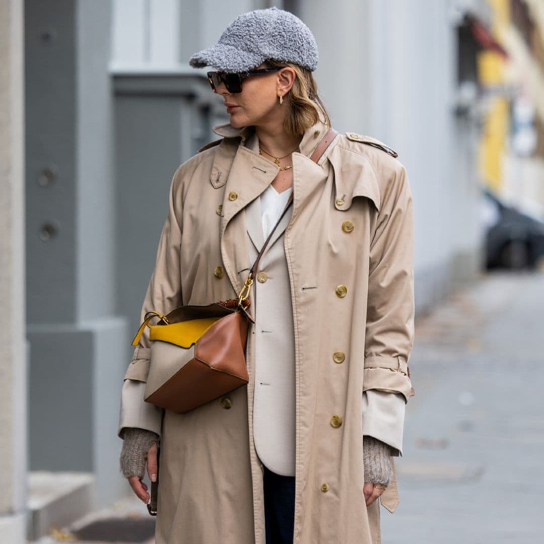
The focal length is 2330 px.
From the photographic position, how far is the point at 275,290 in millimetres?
5521

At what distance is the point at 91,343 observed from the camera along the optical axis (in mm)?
11242

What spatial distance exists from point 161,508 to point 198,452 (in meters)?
0.27

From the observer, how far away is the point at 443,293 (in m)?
38.4

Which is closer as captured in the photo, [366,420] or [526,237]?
[366,420]

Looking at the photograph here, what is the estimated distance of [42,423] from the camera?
1132cm

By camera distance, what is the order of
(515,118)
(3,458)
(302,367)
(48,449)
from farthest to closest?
1. (515,118)
2. (48,449)
3. (3,458)
4. (302,367)

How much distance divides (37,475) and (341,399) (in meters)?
6.06

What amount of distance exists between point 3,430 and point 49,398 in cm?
206

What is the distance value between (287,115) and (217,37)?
7888mm

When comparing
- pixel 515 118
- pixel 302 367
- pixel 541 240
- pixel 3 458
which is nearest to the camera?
pixel 302 367

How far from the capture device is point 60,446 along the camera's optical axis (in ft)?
37.1

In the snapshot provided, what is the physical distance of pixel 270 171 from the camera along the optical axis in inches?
224

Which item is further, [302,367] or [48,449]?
[48,449]

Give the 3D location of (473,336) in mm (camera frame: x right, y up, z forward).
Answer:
(2420, -772, 28063)

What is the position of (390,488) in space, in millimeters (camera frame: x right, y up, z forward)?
(290, -532, 5733)

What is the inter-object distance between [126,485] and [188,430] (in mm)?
6538

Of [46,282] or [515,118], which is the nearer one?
[46,282]

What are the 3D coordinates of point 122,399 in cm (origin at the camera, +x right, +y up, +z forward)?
(-37, -31, 577)

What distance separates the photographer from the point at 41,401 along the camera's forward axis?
11334mm

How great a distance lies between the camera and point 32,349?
37.3 ft

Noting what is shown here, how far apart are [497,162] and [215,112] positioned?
62020 millimetres

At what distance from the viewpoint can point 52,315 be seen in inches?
446
